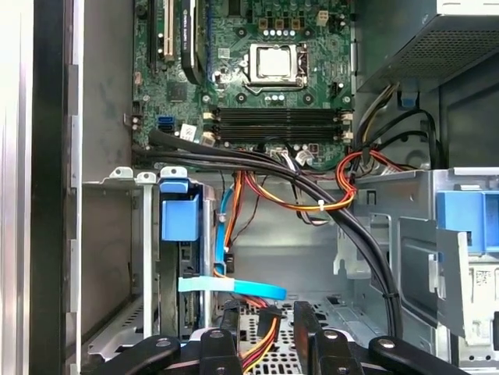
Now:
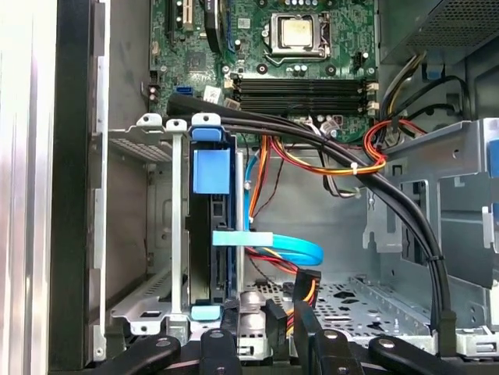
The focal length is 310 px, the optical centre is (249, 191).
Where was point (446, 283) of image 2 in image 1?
[399, 320]
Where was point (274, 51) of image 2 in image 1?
[252, 81]
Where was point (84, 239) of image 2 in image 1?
[60, 287]
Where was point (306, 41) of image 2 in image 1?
[283, 71]
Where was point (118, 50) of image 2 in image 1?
[98, 90]
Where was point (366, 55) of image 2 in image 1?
[341, 85]
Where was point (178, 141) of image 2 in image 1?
[149, 190]
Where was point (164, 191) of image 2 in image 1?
hidden
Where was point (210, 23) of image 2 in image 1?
[186, 62]
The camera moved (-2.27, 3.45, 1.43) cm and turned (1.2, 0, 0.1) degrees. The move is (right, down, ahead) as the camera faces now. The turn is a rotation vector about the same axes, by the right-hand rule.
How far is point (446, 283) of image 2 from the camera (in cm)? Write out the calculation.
In image 1: (399, 320)
Lens distortion: small
Without the rotation = (399, 320) rotated by (-1.2, 0, -0.1) degrees = (401, 327)
Parallax in x = 401 - 446 = -45 px
Pixels from centre = 401 - 249 = 152 px
Depth = (focal length * move right - pixels from centre * move ahead) / parallax = (310 * (-2.27) - 152 * 1.43) / (-45) = (-703.7 - 217.36) / (-45) = -921.06 / (-45) = 20.5 cm
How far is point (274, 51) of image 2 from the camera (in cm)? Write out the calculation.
In image 1: (252, 81)
Lens distortion: small
Without the rotation = (252, 81) rotated by (-1.2, 0, -0.1) degrees = (252, 88)
Parallax in y = 88 - 51 = 37 px
Pixels from centre = 88 - 191 = -103 px
Depth = (focal length * move down - pixels from centre * move ahead) / parallax = (310 * 3.45 - (-103) * 1.43) / 37 = (1069.5 - (-147.29)) / 37 = 1216.79 / 37 = 32.9 cm
